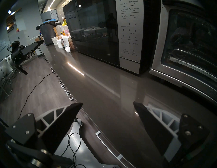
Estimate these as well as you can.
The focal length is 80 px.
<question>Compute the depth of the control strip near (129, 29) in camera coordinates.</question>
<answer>21.3 cm</answer>
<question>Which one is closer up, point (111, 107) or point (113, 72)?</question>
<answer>Point (111, 107)</answer>
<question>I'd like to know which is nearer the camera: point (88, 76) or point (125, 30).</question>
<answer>Point (125, 30)</answer>
